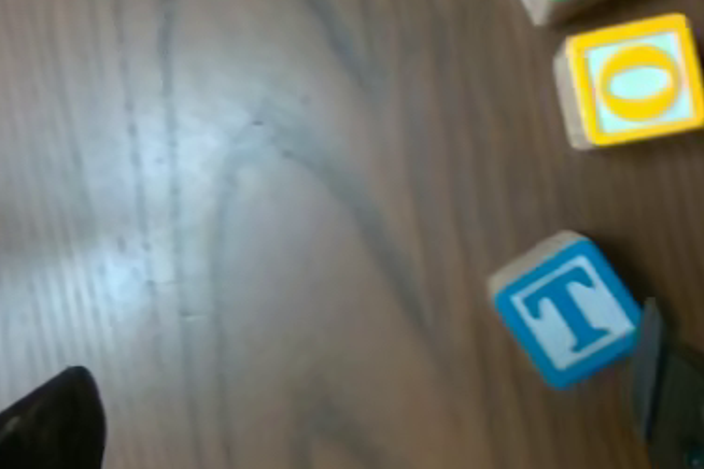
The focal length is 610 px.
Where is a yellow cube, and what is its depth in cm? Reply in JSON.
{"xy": [628, 66], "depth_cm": 15.4}
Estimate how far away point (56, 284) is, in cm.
22.3
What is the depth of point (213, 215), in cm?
21.0
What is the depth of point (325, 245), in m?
0.202
